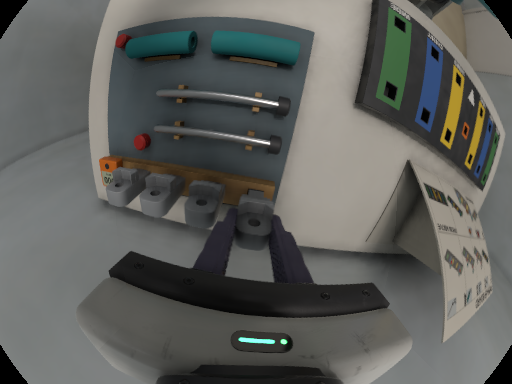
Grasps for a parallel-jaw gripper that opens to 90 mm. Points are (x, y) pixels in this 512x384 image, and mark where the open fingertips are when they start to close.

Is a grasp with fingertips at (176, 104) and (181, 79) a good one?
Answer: No

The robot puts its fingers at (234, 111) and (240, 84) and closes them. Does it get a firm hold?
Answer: Yes

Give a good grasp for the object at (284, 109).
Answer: [[218, 108], [222, 83]]

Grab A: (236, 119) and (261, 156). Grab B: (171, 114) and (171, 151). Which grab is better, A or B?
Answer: A

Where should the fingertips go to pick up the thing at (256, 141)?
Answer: [[214, 145], [217, 120]]

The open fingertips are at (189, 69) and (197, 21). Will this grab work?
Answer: No

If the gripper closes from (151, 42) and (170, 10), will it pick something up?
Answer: No

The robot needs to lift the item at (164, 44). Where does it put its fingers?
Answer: [[160, 63], [166, 31]]

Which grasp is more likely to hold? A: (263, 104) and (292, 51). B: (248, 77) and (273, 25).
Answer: B

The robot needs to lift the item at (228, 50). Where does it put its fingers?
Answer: [[251, 67], [259, 32]]

